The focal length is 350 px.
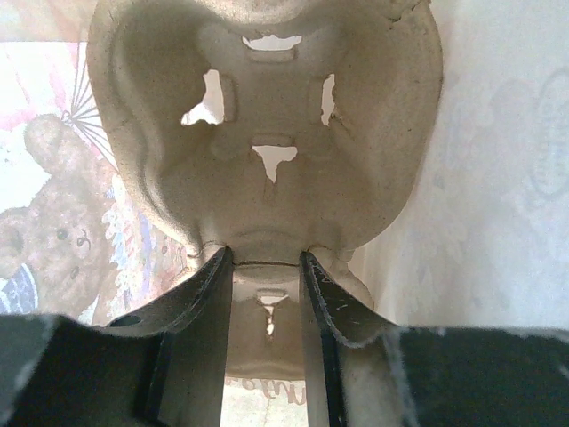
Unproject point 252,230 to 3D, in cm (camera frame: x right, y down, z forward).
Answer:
(-1.3, 0.6, 14.4)

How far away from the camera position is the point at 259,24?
11.2cm

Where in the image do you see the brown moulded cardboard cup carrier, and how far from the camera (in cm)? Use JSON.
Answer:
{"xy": [267, 107], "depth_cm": 14.7}

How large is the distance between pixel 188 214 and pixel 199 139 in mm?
32

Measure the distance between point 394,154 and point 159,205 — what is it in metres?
0.09

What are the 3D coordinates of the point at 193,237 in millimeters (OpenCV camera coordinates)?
(-37, 9, 144)

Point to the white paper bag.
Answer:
(498, 178)

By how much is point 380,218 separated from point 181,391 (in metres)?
0.10

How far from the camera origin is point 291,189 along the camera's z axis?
0.15 m

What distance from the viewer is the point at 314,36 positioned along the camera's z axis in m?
0.13

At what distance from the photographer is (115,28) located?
4.11 inches

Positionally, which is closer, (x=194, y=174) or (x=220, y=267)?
(x=220, y=267)

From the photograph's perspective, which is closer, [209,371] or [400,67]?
[209,371]

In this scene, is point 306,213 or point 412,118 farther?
point 306,213

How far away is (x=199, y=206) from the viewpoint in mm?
146

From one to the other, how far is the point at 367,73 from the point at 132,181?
3.69 inches

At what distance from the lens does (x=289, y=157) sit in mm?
156

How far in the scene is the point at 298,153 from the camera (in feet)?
0.51

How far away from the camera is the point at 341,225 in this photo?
142 mm
